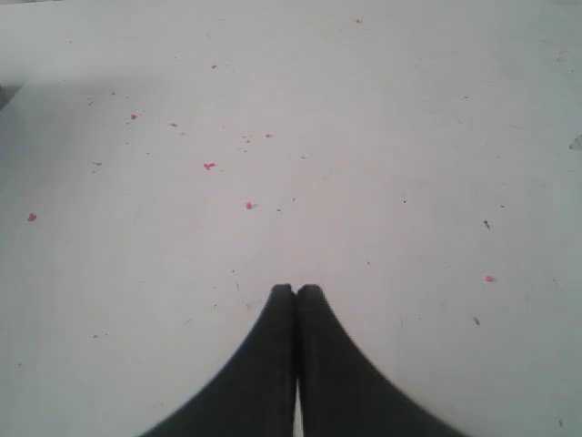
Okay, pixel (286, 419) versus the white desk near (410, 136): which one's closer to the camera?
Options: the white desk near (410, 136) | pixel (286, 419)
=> pixel (286, 419)
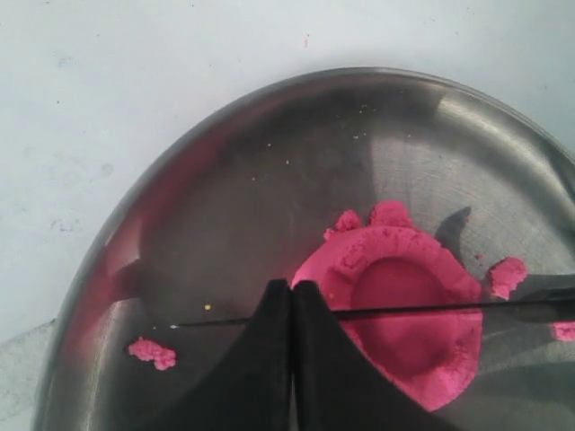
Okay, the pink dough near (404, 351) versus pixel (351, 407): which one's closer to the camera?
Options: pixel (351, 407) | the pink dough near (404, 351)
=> pixel (351, 407)
